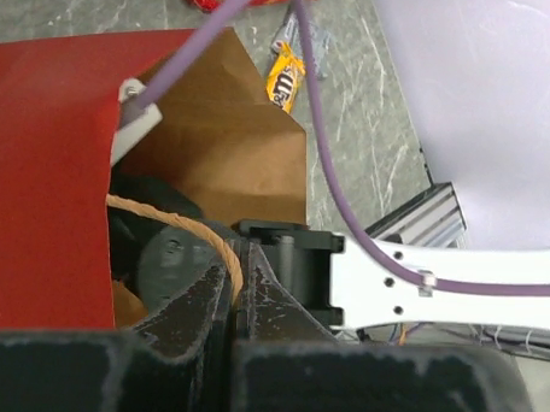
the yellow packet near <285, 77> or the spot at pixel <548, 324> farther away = the yellow packet near <285, 77>
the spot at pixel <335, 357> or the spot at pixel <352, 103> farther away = the spot at pixel <352, 103>
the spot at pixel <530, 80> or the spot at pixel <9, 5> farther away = the spot at pixel <530, 80>
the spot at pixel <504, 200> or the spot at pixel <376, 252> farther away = the spot at pixel <504, 200>
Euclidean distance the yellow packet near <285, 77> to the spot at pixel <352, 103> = 16.1 cm
